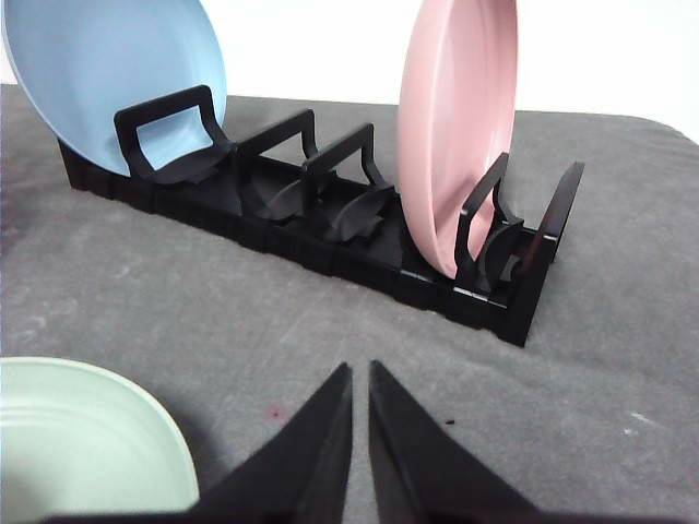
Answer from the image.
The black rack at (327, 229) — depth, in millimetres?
~354 mm

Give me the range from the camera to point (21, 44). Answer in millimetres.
~347 mm

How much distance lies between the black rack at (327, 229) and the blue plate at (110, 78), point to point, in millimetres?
~238 mm

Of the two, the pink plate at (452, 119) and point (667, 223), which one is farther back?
point (667, 223)

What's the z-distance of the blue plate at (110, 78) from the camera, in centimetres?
~41.9 cm

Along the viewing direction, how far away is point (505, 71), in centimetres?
~37.8 cm

